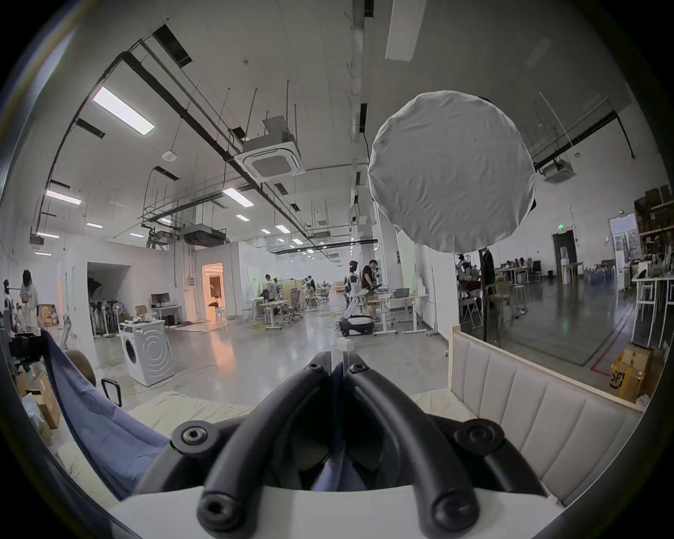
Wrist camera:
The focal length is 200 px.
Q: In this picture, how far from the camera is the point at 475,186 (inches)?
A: 26.7 inches.
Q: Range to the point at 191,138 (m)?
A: 2.807 metres.
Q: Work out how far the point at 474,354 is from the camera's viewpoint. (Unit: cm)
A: 68.8 centimetres.
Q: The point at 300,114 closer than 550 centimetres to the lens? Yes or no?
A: Yes.
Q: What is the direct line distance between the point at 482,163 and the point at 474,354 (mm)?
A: 811 millimetres.
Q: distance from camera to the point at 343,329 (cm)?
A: 367.0 centimetres.
